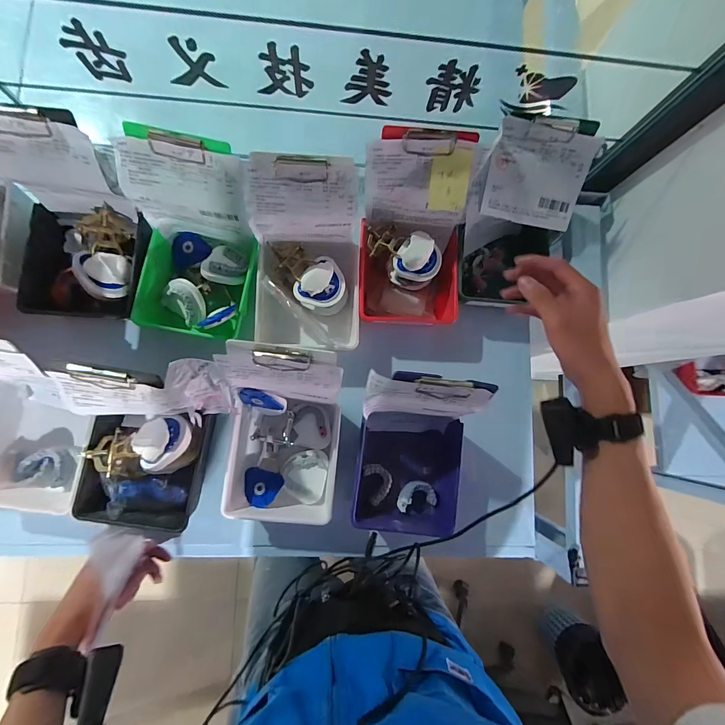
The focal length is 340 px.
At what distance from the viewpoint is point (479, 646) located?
4.278ft

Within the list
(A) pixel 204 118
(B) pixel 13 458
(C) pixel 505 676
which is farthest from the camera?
(C) pixel 505 676

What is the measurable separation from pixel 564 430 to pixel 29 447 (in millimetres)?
735

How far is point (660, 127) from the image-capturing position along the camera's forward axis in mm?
437

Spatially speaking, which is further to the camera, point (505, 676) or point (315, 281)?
point (505, 676)

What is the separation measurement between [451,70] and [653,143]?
0.31m

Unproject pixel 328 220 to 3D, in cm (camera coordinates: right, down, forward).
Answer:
(-4.7, -19.2, 45.5)

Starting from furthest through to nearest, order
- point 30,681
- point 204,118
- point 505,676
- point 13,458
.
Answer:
1. point 505,676
2. point 204,118
3. point 13,458
4. point 30,681

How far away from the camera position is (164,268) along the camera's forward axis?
20.76 inches

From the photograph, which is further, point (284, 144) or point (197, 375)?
point (284, 144)

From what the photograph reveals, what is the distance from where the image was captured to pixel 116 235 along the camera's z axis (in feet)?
1.66

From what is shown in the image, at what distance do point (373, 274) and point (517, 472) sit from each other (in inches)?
16.29

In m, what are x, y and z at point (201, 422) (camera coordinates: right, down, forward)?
(-0.232, 0.086, 0.484)

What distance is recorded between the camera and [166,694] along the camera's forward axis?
1.28 m

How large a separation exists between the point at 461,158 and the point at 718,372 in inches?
48.52

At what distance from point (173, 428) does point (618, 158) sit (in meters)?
0.74

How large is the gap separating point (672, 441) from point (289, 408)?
46.82 inches

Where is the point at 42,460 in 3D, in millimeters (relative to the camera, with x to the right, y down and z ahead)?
(-467, 143, 492)

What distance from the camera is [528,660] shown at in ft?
3.94

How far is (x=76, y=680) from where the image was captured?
0.36 meters

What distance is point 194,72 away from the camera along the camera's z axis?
0.38 m

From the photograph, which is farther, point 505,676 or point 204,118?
point 505,676

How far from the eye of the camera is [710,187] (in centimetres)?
41.0
